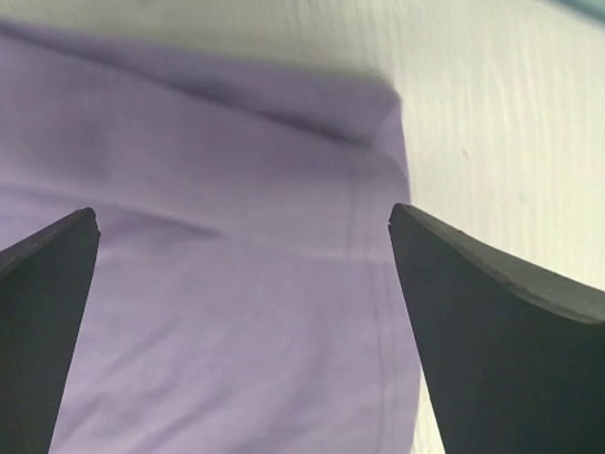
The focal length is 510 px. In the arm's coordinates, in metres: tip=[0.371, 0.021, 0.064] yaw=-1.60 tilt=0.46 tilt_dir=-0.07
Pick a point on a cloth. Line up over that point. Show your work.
Cloth: at (247, 340)
Going straight down, the gripper lands at: (241, 150)
Gap right in the image: about 0.002 m
Gap up in the image: about -0.099 m
Image right, in the arm's axes = (cos(yaw), sin(yaw)) = (cos(-1.60), sin(-1.60)) = (-0.029, -1.000)
Image up, in the arm's axes = (-sin(yaw), cos(yaw)) = (1.000, -0.029)
Move = gap right * image right + gap up * image up = 0.002 * (-0.029, -1.000) + (-0.099) * (1.000, -0.029) = (-0.099, 0.001) m
Target = tip + move = (0.371, 0.021) + (-0.099, 0.001) = (0.272, 0.022) m
Length of the move = sqrt((-0.099)^2 + 0.001^2) = 0.099 m
Already lined up (within 0.02 m)? 0.099 >= 0.02, so no
